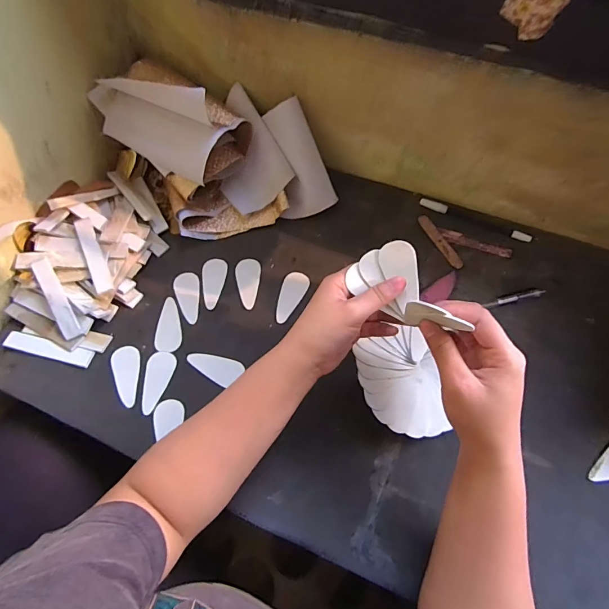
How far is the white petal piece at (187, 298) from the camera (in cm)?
48.1
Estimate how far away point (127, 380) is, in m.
0.439
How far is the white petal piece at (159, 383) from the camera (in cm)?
43.3
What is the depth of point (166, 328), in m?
0.466
